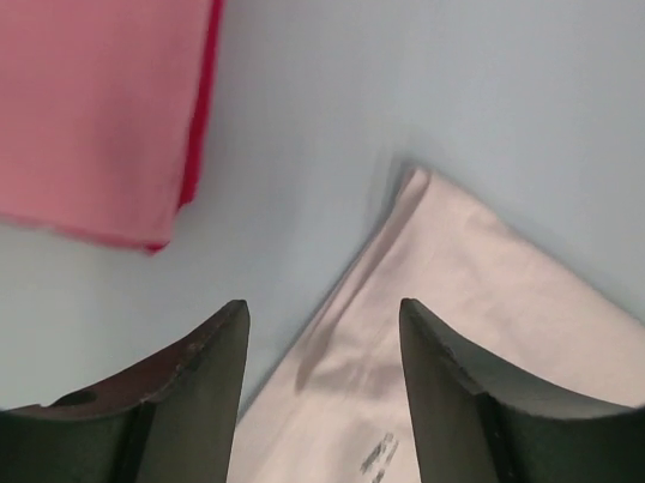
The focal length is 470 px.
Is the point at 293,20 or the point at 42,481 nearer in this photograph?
the point at 42,481

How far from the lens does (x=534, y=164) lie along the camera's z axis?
8.76 inches

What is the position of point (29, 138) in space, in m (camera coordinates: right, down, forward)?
(-0.098, -0.034, 0.156)

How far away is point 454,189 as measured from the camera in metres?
0.218

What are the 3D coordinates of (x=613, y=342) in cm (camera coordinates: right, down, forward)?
(15.4, 5.3, 24.4)

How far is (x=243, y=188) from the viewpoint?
20.6 centimetres

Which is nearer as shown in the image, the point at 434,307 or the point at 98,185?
the point at 98,185

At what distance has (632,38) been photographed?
0.717ft

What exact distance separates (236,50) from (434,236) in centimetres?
11.9

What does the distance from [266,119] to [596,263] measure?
0.179m

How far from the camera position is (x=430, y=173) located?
21.5 cm

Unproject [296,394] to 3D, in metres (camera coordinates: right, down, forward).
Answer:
(-0.013, 0.074, 0.224)

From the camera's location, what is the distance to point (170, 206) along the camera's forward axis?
177 mm

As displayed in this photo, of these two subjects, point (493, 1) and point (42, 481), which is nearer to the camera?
point (42, 481)

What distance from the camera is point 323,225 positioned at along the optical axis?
214mm

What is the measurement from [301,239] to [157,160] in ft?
0.238

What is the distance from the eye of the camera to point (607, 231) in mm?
234

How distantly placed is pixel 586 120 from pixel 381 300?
0.130 metres

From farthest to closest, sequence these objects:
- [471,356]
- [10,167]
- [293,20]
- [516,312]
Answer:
[516,312], [293,20], [10,167], [471,356]

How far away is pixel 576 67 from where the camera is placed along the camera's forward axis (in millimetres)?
217

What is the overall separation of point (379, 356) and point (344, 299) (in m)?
0.034

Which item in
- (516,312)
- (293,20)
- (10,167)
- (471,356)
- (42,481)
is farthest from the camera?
(516,312)

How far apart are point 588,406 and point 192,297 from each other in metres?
0.175
